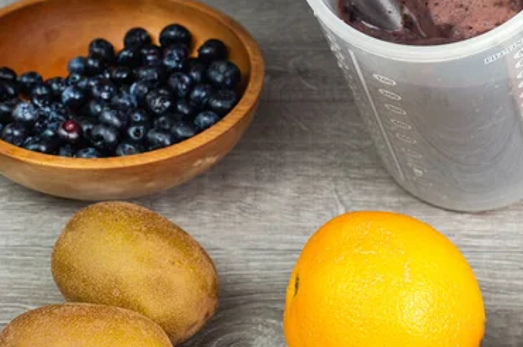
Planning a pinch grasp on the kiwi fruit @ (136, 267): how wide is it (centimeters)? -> Around 4.3 cm.
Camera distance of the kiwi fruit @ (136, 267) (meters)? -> Around 0.643 m.
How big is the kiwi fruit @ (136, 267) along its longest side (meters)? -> Around 0.072 m.
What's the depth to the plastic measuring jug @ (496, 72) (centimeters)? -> Around 65.2 cm.
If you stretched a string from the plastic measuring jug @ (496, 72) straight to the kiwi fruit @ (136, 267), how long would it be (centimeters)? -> Around 17.4 cm.
